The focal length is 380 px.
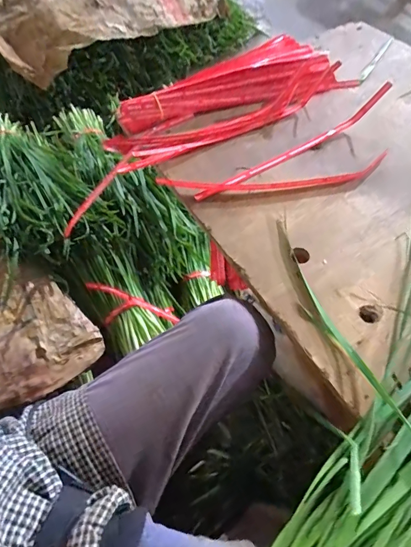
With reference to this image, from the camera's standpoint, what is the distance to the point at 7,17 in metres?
0.96

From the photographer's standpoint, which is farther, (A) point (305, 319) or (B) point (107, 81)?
(B) point (107, 81)

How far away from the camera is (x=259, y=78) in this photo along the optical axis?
1.895 ft

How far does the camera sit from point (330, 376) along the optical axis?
1.227 ft

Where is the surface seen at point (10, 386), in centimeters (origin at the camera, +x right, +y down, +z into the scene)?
(-29.4, 17.1, 57.7)

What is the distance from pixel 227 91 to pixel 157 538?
556 millimetres

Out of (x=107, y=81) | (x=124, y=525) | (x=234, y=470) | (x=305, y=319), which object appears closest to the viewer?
(x=124, y=525)

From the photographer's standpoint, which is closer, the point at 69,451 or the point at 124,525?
the point at 124,525

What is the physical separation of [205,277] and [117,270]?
7.15 inches

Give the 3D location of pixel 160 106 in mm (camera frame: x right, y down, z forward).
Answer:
(-64, -239, 547)

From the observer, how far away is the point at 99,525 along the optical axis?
0.888 feet

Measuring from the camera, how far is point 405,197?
480 millimetres

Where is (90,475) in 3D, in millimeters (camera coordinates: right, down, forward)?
(-108, 189, 359)

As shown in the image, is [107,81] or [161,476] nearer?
[161,476]

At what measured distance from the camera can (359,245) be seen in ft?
1.47

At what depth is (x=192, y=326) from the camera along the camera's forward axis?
0.41 meters

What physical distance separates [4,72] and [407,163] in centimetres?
95.5

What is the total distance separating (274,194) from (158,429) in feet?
1.01

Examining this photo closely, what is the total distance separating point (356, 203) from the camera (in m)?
0.48

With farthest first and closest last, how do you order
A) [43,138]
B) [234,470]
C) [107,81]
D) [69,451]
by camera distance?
[107,81] → [43,138] → [234,470] → [69,451]

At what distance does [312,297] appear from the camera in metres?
0.42

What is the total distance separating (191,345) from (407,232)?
0.28 metres

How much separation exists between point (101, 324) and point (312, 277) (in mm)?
422
